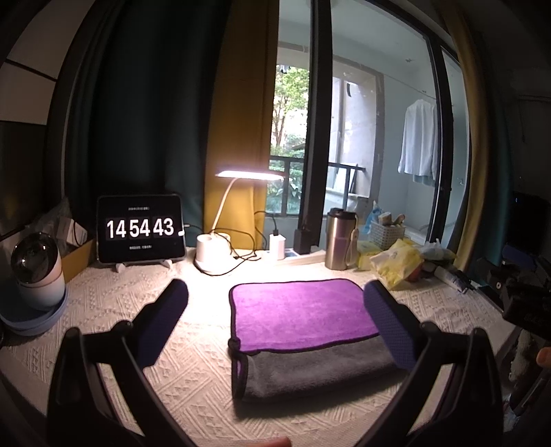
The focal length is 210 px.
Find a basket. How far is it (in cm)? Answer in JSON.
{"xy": [387, 234], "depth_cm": 60.4}
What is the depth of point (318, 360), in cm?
24.7
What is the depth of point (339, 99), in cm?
236.3
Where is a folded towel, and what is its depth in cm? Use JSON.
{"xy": [303, 316], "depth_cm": 35.6}
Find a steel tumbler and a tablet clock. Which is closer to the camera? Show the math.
Steel tumbler: at (339, 239), depth ≈ 54.2 cm
Tablet clock: at (139, 229), depth ≈ 47.3 cm
Comparison: 47.3 < 54.2
Answer: tablet clock
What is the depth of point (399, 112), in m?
1.975
